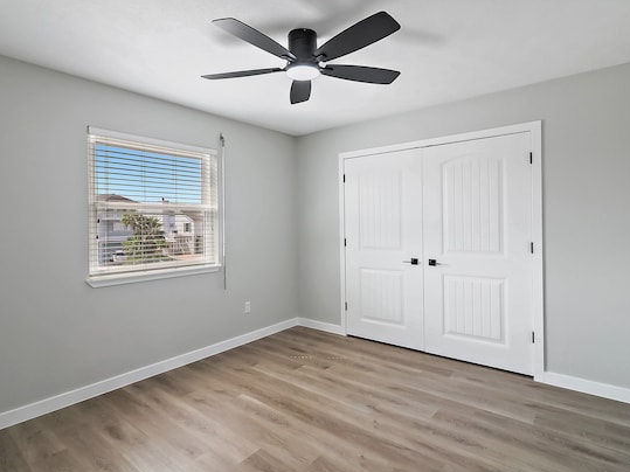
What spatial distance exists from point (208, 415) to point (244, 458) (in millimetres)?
570

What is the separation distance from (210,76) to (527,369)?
3444 millimetres

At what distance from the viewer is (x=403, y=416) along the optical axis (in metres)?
2.46

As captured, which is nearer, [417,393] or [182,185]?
[417,393]

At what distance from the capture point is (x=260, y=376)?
10.1ft

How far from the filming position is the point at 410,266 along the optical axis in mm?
3775

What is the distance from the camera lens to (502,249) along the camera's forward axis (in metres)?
3.25

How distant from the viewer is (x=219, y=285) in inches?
146

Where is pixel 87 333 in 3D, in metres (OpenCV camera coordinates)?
(-1.81, 0.77, 2.67)

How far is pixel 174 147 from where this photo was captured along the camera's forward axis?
10.8ft

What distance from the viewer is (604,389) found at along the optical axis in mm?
2792

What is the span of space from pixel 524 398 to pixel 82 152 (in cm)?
391

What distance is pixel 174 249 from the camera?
334 centimetres

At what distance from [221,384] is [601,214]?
332cm

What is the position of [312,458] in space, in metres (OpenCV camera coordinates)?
(-0.02, 1.28, 2.00)

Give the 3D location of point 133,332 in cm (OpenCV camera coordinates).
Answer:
(-159, 84, 297)

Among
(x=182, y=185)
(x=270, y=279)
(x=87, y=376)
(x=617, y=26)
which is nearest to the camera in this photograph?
(x=617, y=26)

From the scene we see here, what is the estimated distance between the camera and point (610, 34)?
7.56 feet

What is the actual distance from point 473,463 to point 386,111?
10.1 feet

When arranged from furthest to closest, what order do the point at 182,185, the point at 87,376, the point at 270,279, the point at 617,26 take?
the point at 270,279 → the point at 182,185 → the point at 87,376 → the point at 617,26

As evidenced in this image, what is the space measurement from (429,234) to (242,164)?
2179mm

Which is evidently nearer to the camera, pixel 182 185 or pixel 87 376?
pixel 87 376
